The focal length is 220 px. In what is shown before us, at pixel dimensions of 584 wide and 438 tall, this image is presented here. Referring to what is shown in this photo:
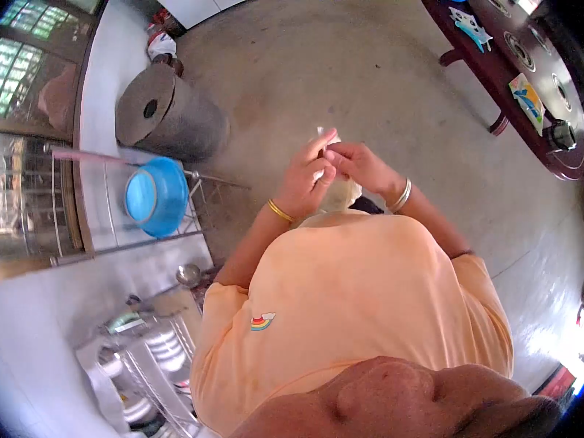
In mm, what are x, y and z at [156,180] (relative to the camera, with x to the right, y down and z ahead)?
(-563, -164, 800)

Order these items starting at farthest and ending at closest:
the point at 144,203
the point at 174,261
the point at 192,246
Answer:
the point at 192,246
the point at 174,261
the point at 144,203

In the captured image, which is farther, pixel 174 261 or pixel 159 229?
pixel 174 261

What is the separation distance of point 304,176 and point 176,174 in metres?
0.735

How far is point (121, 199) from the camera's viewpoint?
84.4 centimetres

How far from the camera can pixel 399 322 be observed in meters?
0.174

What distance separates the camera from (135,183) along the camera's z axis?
80.2cm

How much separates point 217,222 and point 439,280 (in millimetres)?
1486

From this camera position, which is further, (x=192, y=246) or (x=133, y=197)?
(x=192, y=246)

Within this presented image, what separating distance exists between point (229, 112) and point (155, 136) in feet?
2.515

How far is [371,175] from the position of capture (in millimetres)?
328

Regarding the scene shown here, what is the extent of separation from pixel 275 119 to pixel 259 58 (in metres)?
0.604

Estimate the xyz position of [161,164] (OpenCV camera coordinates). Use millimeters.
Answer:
(-566, -242, 839)

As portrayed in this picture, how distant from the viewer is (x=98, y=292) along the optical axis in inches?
22.80

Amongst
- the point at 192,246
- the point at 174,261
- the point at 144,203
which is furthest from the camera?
the point at 192,246

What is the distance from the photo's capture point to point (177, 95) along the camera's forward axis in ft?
2.760

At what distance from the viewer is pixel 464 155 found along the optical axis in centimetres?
111.4

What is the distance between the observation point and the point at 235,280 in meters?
0.366

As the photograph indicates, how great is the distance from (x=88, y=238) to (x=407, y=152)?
178.1cm

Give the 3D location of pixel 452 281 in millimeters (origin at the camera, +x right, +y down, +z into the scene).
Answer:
(184, 70, 200)

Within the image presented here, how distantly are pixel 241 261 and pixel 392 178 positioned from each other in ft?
0.945

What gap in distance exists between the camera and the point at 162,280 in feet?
3.371
